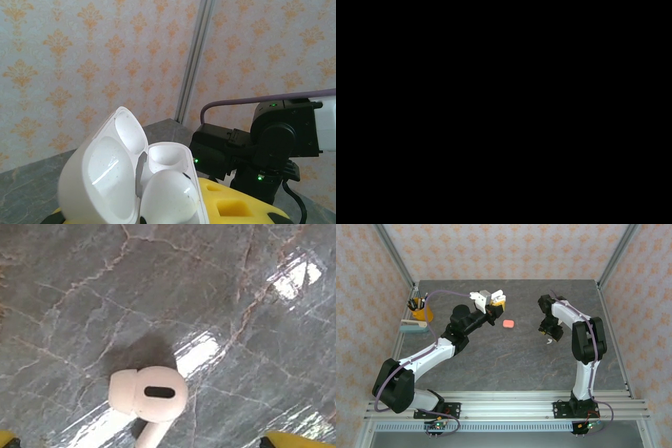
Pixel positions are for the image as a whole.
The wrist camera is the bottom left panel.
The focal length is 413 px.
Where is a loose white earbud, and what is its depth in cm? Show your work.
Position in the image: (149, 399)
Edge pixels: (130, 415), (185, 383)
Apparent span = √((185 - 130)² + (415 - 383)²) = 64 px
True span ≈ 1.8 cm
Depth = focal length × true span / apparent span = 413 × 1.8 / 64 = 11.6 cm
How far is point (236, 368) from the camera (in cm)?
12.5
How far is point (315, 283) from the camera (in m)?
0.12
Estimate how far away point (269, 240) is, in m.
0.11
